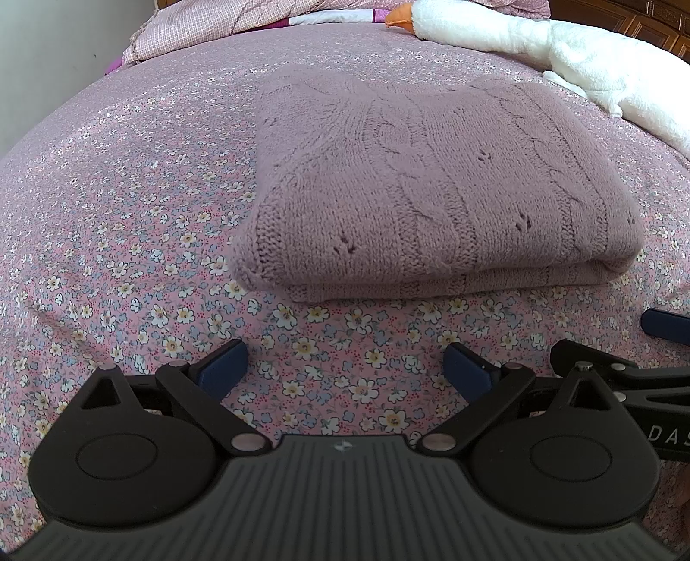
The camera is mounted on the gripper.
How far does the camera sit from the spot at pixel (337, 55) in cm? 44.3
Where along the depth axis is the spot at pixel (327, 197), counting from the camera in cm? 12.2
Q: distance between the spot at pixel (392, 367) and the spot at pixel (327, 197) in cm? 7.6
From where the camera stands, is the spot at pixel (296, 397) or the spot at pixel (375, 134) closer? spot at pixel (296, 397)
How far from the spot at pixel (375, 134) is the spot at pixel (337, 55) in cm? 40.8
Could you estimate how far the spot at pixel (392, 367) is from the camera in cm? 13.3
